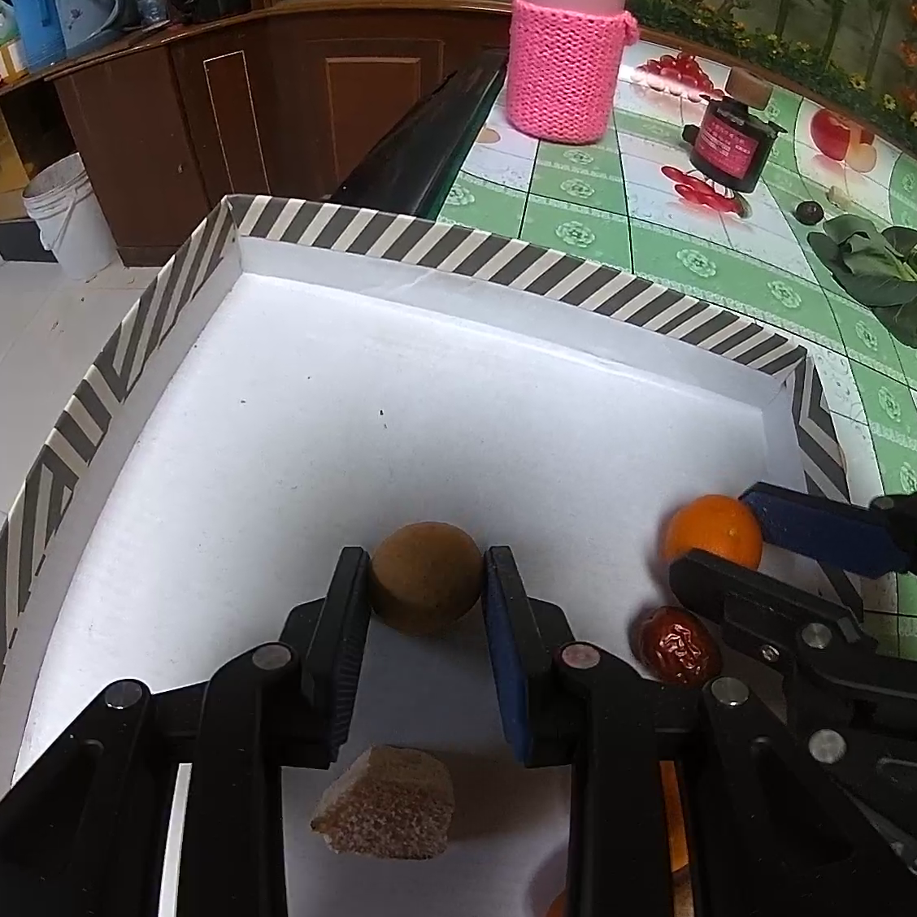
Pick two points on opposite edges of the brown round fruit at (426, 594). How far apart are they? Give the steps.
True size ~ 2.7 cm
Edge pixels: (426, 522), (426, 636)
Size in the image = 636 - 522 = 114 px
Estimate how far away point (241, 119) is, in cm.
103.7
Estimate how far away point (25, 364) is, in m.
1.165
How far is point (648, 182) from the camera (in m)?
0.276
